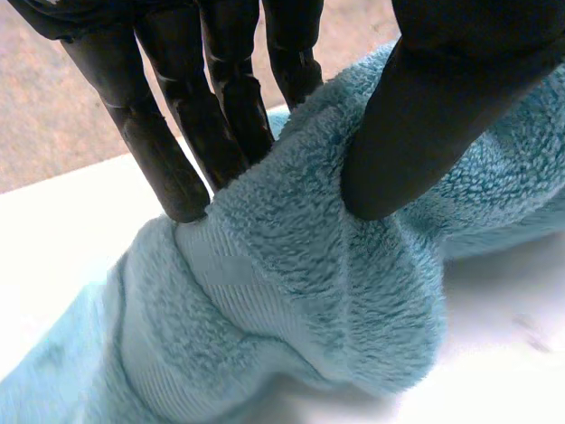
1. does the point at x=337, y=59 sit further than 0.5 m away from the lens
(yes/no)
Yes.
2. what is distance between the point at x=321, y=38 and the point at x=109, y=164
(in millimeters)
508
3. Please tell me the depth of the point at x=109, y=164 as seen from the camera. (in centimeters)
65
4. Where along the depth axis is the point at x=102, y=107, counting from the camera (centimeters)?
64
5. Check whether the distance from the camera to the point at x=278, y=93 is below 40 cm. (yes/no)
No.
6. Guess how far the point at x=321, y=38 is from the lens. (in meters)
0.77
